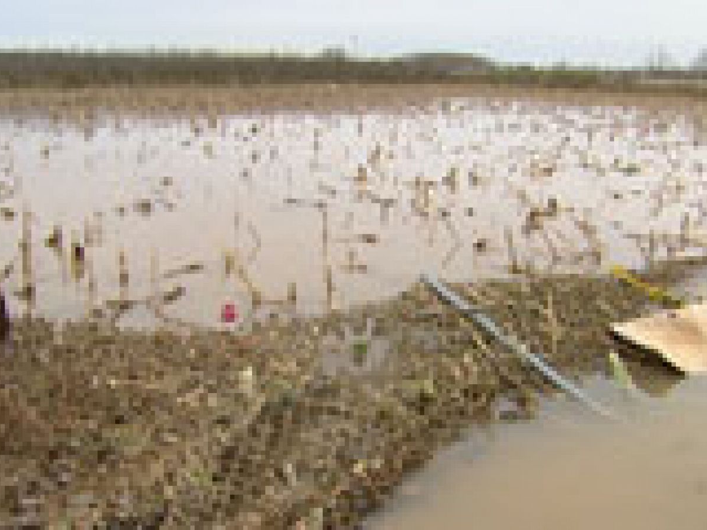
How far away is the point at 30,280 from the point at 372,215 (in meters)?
3.90

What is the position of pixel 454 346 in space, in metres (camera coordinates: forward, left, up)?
(5.30, -0.67, -0.54)

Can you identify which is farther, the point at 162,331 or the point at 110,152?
the point at 110,152

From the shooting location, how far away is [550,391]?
502 cm

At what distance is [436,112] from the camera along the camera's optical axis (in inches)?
839

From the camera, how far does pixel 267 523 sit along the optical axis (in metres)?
3.52

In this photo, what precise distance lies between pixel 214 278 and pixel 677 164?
932 cm

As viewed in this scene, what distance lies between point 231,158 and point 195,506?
9.71m

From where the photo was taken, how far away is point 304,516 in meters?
3.62

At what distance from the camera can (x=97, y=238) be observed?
7801 mm

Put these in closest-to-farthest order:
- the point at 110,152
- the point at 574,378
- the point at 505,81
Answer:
1. the point at 574,378
2. the point at 110,152
3. the point at 505,81

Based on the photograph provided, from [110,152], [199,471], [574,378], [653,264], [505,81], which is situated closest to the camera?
[199,471]

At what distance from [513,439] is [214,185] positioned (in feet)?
22.9

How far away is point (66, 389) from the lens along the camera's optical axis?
4464mm

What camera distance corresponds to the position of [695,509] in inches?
153

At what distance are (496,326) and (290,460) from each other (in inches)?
84.8

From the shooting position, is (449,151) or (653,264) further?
(449,151)

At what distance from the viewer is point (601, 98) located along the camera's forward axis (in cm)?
2688

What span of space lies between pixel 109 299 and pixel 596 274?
4.11 m

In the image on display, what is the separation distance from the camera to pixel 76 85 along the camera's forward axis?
2568cm

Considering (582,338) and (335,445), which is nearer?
(335,445)

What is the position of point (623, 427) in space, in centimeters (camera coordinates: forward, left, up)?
(467, -158, -95)

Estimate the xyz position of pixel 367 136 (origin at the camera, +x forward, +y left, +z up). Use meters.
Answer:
(16.06, -0.27, 2.57)
